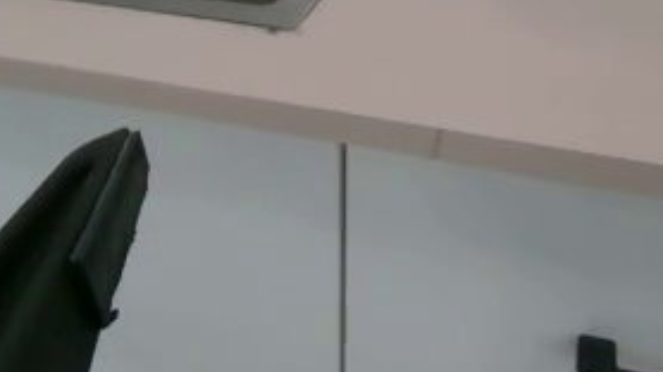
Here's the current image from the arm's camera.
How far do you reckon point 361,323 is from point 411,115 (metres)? My estimate is 0.150 meters.
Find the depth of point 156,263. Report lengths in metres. The camera is 0.483 meters from point 156,263.
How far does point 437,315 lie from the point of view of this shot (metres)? That's 0.435 meters.
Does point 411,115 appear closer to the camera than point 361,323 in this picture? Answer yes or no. Yes
